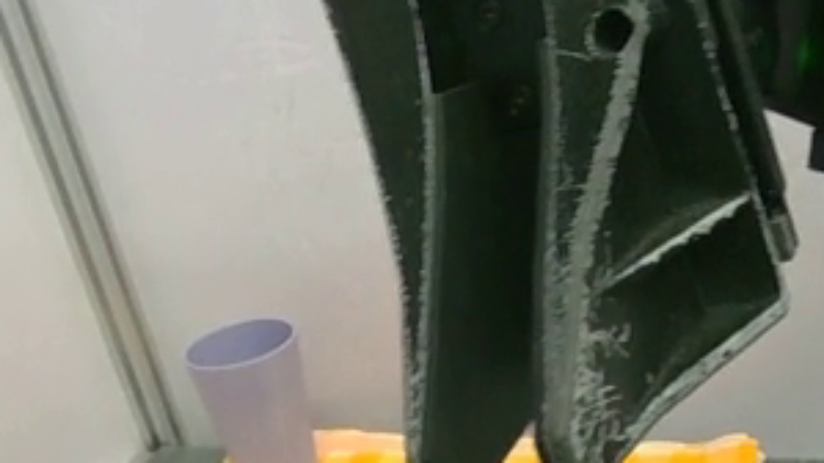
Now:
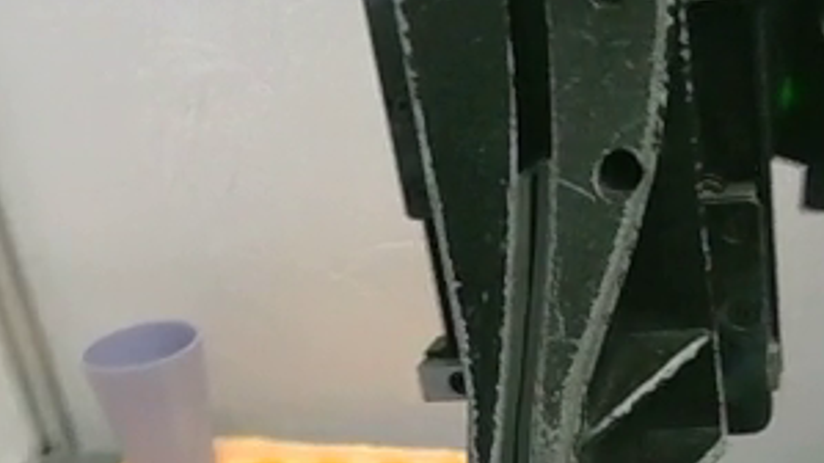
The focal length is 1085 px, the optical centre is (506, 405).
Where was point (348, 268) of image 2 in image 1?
hidden
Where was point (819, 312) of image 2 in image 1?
out of view
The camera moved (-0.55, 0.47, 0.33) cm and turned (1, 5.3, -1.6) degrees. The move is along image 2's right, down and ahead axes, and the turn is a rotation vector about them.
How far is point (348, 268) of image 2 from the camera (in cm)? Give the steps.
In image 1: hidden, so can't triangulate
Depth by eye ~ 84.4 cm
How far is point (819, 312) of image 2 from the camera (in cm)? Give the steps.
In image 1: out of view, so can't triangulate
Depth by eye ~ 77.6 cm
